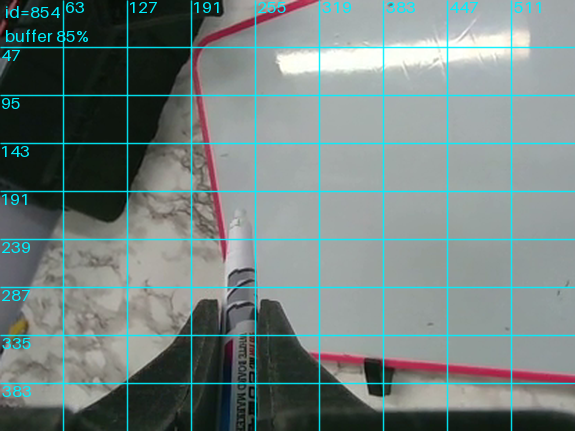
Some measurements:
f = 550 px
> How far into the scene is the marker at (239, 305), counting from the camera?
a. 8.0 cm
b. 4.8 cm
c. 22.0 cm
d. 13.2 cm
d. 13.2 cm
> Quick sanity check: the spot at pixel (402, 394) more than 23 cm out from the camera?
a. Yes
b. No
a. Yes
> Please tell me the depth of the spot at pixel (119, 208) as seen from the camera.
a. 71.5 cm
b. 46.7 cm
a. 71.5 cm
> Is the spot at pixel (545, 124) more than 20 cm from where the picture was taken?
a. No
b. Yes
b. Yes
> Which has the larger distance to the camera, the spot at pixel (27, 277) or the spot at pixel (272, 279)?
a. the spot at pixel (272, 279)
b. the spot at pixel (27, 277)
b. the spot at pixel (27, 277)
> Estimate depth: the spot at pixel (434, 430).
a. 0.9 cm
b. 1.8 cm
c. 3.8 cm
c. 3.8 cm
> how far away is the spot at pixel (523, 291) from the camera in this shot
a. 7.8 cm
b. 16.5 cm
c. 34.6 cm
c. 34.6 cm
